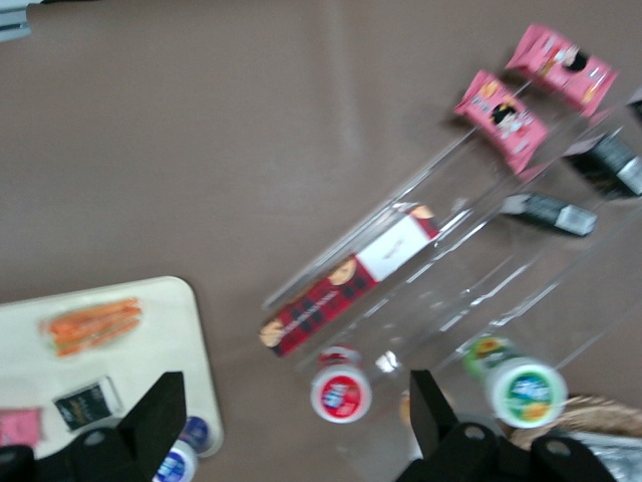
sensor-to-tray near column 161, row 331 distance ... 55.2 cm
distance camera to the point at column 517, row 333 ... 54.3 cm
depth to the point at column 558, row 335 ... 54.2 cm
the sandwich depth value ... 49.3 cm
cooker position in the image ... Not in the image
